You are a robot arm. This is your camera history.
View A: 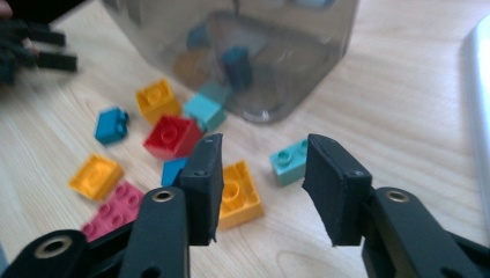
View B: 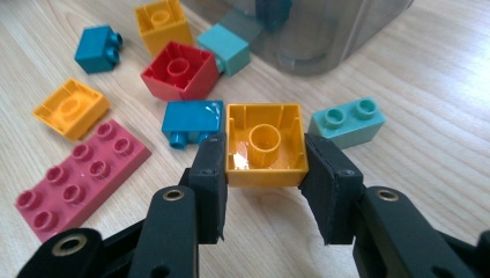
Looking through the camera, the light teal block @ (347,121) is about 11.9 centimeters away.
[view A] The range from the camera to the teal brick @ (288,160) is 15.2 centimeters.
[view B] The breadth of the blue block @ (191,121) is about 3.1 centimeters.
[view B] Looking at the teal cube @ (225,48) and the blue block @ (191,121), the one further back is the teal cube.
